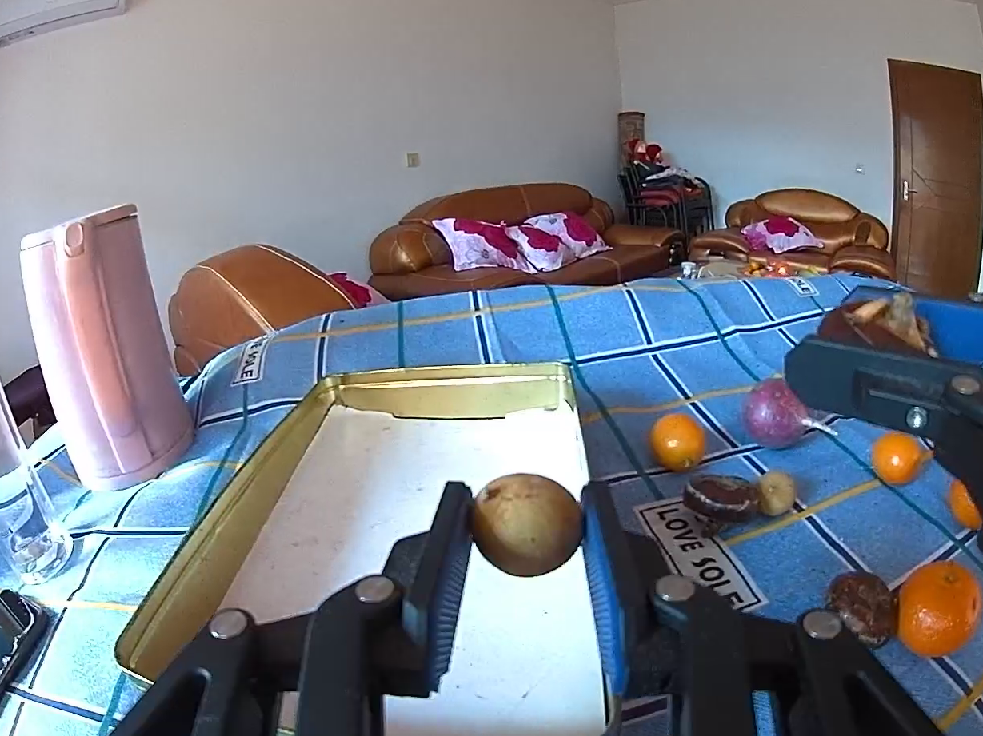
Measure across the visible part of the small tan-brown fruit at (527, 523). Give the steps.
Real span ~ 2.4 cm
Edge pixels: (527, 473), (527, 577)
Span in pixels = 577 - 473 = 104 px
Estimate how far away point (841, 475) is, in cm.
27.4
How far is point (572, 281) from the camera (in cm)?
255.6
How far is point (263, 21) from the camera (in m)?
1.77
